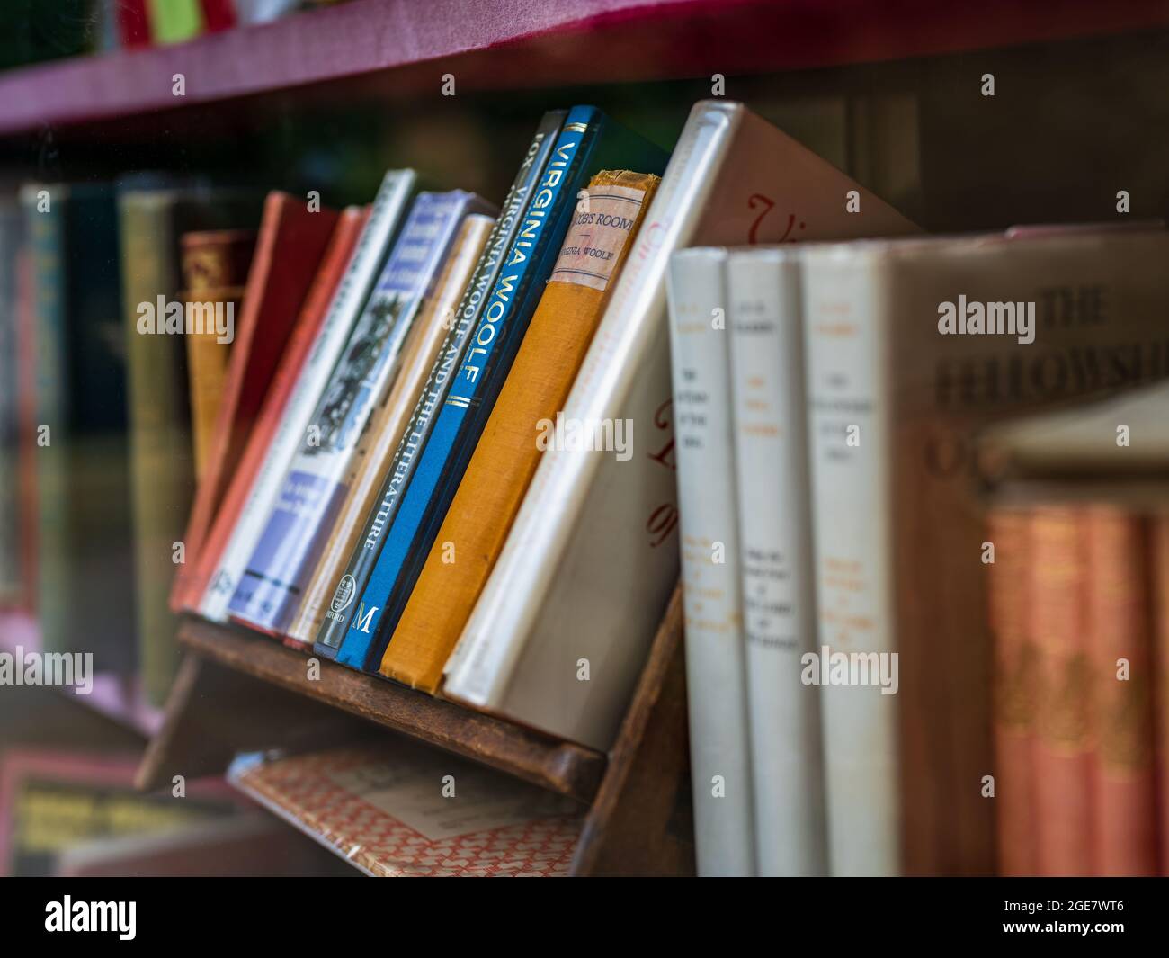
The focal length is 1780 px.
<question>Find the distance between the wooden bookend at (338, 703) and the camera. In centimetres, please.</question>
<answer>67.9 centimetres</answer>
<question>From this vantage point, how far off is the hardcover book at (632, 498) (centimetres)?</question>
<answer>61.1 centimetres</answer>
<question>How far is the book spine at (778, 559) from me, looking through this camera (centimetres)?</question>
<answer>55.3 centimetres</answer>
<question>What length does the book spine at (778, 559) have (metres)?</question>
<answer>0.193 metres</answer>
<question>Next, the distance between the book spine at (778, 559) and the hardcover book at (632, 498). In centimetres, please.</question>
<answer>7.5 centimetres</answer>
